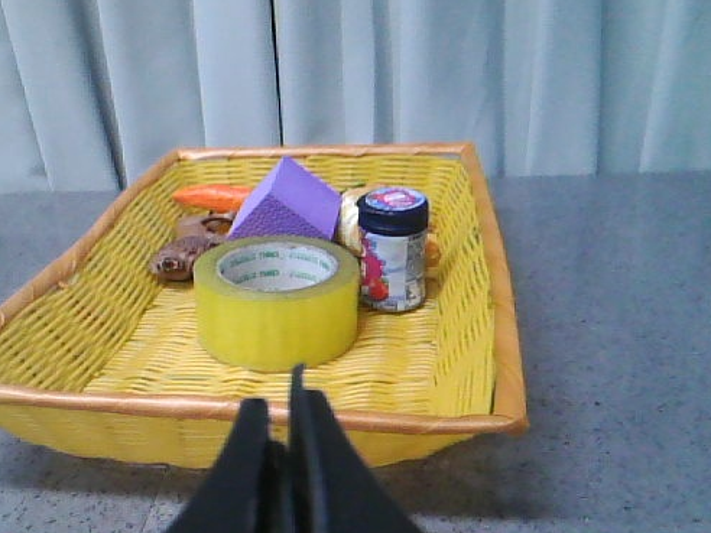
- Knock the tape into the dark-lidded jar: which way does the dark-lidded jar go on camera, left or right?
= right
- Would sliding the dark-lidded jar rightward in the image start closing the horizontal gap to the tape?
= no
